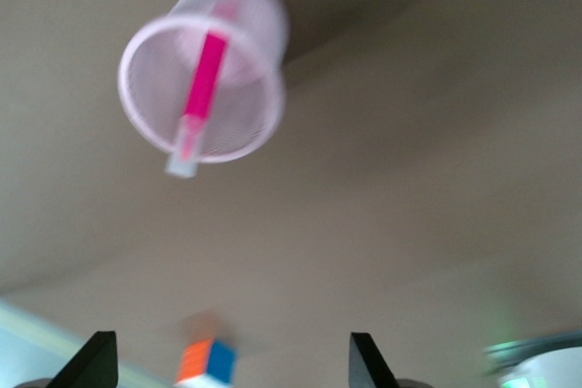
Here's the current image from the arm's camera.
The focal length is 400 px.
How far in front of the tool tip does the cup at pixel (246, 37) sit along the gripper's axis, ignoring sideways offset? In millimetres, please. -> 48
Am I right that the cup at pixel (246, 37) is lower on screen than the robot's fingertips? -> no
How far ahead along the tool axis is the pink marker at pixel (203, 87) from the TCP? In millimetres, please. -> 93
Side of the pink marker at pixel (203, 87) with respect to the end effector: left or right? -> left
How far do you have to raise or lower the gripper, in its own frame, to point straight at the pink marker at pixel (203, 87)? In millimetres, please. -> 120 up
